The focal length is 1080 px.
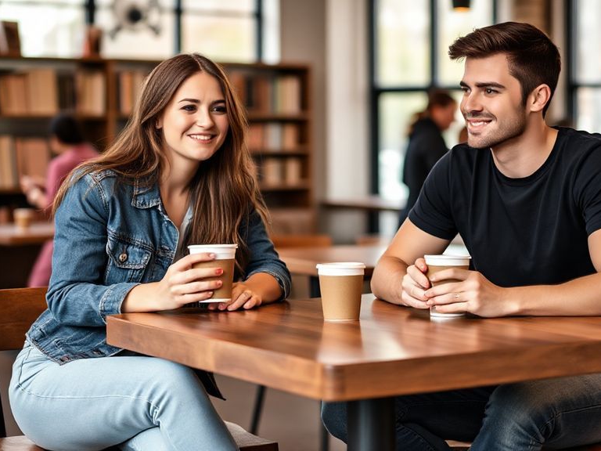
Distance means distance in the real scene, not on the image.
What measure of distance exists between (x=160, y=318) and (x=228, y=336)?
11.0 inches

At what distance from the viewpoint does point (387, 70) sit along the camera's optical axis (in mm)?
9761

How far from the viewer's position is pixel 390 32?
31.9ft

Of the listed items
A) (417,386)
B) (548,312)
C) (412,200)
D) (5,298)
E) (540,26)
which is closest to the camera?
(417,386)

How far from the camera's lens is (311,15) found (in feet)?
30.8

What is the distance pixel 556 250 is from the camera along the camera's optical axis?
85.9 inches

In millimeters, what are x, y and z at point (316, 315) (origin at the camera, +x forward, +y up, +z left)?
(1952, -163, -29)

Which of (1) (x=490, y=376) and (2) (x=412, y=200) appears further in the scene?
(2) (x=412, y=200)

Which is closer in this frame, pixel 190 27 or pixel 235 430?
pixel 235 430

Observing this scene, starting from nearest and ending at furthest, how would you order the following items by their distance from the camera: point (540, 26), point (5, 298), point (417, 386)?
point (417, 386) → point (5, 298) → point (540, 26)

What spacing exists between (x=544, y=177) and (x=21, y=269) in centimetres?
612

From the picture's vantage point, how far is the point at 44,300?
2.36m

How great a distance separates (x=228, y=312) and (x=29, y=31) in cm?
684

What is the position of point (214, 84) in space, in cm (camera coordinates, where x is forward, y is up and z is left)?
(226, 29, 18)

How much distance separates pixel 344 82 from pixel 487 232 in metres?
7.55

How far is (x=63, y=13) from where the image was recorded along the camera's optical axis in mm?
8456

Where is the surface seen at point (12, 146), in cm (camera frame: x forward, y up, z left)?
(787, 57, 209)

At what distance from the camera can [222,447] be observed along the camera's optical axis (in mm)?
1816

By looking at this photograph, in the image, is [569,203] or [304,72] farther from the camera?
[304,72]

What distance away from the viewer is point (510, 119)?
2258 millimetres

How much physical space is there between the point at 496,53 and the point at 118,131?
6.38 m

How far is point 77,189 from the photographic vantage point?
7.10 feet

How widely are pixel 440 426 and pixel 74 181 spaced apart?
0.88 m
